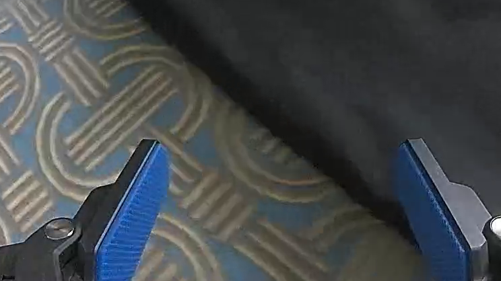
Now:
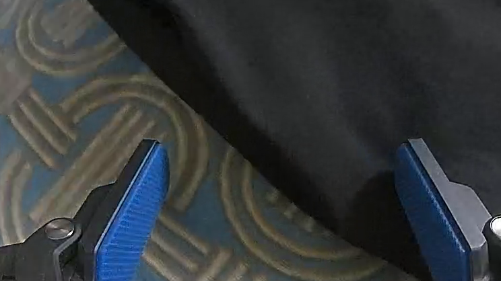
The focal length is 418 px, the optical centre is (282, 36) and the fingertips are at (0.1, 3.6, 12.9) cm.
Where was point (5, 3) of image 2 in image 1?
out of view
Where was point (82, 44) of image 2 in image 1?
[119, 19]
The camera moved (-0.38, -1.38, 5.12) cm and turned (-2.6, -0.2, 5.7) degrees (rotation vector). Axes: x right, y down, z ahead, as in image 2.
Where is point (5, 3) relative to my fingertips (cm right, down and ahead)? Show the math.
Match in image 1: out of view, so can't triangulate
Depth ≈ 17.7 cm
Right of the camera ≈ -14.0 cm
Down from the camera ≈ -1.7 cm
Offset = (right, down, depth) − fingertips = (-14.0, -1.7, 17.7) − (0.1, 3.6, 12.9) = (-14.1, -5.3, 4.8) cm
Would the fingertips close on that exact spot? no
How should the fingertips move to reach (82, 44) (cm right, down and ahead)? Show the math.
Match in image 1: (119, 19)
Lens distortion: too large to triangulate
Depth ≈ 16.1 cm
Right of the camera ≈ -8.4 cm
Down from the camera ≈ 0.3 cm
Offset = (right, down, depth) − fingertips = (-8.4, 0.3, 16.1) − (0.1, 3.6, 12.9) = (-8.5, -3.3, 3.2) cm
Would the fingertips close on that exact spot? no
